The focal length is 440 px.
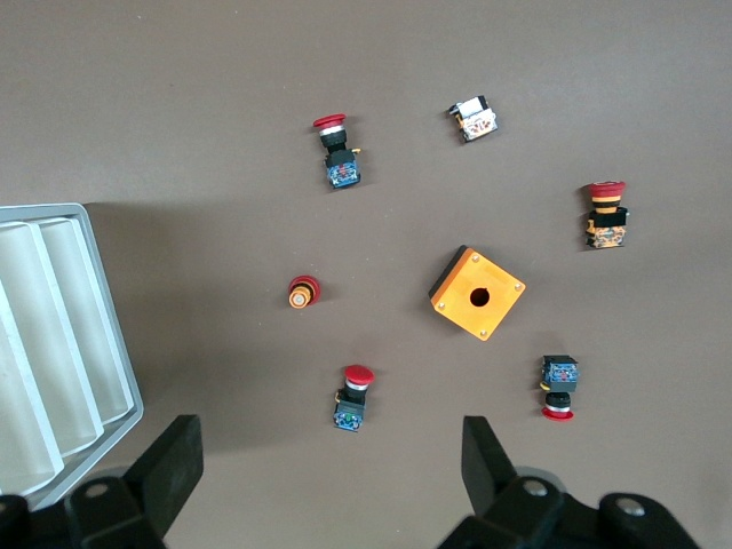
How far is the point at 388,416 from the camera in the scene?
58.7cm

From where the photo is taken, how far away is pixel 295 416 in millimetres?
589

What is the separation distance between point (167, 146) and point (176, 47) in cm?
11.0

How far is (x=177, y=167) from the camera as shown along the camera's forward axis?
1.711 ft

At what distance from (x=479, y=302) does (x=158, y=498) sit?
415 mm

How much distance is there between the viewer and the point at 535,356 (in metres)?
0.566

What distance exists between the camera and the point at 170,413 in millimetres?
590

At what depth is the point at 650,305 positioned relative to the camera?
0.551 meters

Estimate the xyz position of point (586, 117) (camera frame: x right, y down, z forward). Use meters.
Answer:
(0.248, -0.186, 0.504)

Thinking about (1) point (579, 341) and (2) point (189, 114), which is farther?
(1) point (579, 341)

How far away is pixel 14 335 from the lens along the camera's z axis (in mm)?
407

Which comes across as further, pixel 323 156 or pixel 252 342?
pixel 252 342

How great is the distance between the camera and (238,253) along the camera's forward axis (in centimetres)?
54.2

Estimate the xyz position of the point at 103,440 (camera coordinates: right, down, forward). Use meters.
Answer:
(-0.307, 0.187, 0.508)

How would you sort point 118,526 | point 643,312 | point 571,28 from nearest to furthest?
point 118,526
point 571,28
point 643,312

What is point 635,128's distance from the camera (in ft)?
1.659

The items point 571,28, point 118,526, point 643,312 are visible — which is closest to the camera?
point 118,526

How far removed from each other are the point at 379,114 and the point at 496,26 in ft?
0.523

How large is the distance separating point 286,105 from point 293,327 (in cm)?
26.6

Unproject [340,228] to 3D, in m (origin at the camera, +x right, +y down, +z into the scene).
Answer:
(-0.035, -0.062, 0.534)

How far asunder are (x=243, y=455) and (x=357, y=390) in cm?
19.7

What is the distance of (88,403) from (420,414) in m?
0.392
